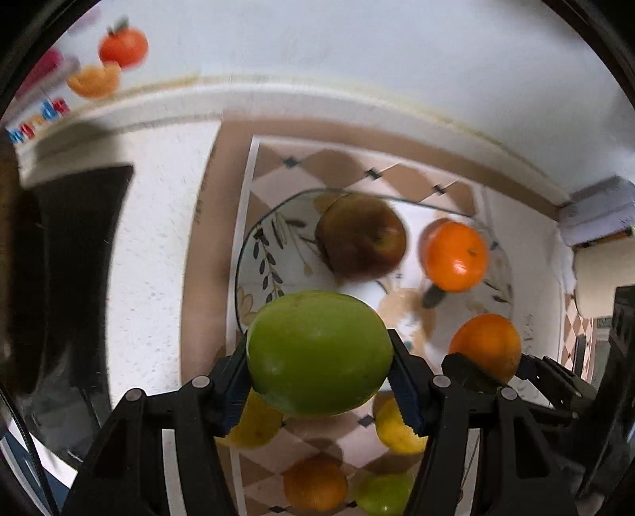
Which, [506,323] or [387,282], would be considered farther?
[387,282]

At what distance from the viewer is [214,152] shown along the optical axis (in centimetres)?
20.5

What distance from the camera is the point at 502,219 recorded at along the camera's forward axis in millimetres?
258

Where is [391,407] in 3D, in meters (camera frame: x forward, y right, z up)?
(0.167, 0.058, -0.110)

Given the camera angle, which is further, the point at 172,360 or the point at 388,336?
the point at 172,360

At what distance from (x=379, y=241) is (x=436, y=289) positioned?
105 mm

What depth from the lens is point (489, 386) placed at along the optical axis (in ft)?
0.330

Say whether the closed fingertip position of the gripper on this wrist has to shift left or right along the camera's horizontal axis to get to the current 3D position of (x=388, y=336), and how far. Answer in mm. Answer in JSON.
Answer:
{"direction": "right", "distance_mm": 29}

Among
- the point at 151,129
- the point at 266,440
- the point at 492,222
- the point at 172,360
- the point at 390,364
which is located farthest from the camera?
the point at 492,222

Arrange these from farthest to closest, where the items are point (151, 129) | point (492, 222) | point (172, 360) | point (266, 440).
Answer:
point (492, 222), point (151, 129), point (172, 360), point (266, 440)

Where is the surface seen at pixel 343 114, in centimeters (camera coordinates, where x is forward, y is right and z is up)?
(21.9, 2.5, 16.3)

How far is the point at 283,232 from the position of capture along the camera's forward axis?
0.616 feet

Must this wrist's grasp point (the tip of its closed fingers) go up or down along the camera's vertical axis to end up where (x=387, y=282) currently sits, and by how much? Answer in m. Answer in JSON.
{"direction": "up", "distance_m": 0.023}

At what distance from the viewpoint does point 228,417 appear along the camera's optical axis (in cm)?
6.3

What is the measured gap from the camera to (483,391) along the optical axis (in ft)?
0.330

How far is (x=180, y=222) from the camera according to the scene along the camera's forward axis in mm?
191

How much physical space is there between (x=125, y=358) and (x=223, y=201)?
0.176 m

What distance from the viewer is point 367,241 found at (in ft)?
0.482

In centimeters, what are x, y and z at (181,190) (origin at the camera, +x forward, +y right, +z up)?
(19.5, -12.9, 7.5)

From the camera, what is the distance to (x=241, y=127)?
21.4 centimetres

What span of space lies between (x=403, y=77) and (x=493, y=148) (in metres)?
0.158

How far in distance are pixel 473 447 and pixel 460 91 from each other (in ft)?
1.355

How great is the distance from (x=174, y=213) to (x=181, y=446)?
0.203 metres

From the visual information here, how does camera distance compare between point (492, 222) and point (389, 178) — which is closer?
point (389, 178)

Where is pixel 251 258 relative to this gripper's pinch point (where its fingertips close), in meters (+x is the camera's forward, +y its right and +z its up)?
(0.042, -0.049, 0.042)

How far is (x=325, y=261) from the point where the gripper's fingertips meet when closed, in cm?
7.9

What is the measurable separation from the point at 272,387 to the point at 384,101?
25.9 cm
